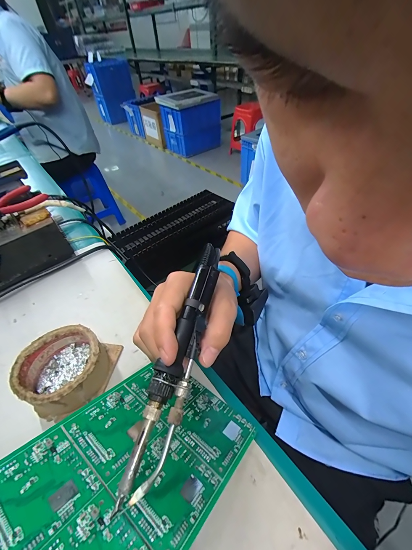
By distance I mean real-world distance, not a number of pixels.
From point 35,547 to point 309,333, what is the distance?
32.0cm

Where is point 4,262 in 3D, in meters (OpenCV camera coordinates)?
(-0.295, -0.018, 0.358)

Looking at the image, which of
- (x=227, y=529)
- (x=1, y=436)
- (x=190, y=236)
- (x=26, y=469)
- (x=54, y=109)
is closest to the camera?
(x=26, y=469)

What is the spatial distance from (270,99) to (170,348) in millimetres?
162

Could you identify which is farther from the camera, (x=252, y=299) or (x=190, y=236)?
(x=190, y=236)

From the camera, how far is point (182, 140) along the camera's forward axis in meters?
2.560

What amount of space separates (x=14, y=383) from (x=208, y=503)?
0.206 meters

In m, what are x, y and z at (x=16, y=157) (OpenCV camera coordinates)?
(-0.621, -0.385, 0.799)

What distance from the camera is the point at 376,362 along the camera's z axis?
0.269 m

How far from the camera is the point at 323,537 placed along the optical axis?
0.185 metres

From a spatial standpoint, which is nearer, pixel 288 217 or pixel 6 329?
pixel 288 217

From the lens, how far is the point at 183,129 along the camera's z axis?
2.506 metres

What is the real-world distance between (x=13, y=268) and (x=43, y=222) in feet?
0.272

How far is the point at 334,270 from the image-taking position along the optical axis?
0.263m

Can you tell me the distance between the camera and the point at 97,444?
191mm

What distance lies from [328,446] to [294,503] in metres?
0.211

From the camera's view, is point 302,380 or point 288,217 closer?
point 288,217

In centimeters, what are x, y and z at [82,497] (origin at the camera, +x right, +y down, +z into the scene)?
(-8.1, 14.7, 16.1)

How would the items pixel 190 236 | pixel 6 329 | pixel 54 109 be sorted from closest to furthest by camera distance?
pixel 6 329 → pixel 190 236 → pixel 54 109

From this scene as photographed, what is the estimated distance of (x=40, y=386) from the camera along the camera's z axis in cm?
27.3

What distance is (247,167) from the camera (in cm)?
192.9

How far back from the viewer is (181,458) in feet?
0.640

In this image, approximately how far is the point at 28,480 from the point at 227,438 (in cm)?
14.8
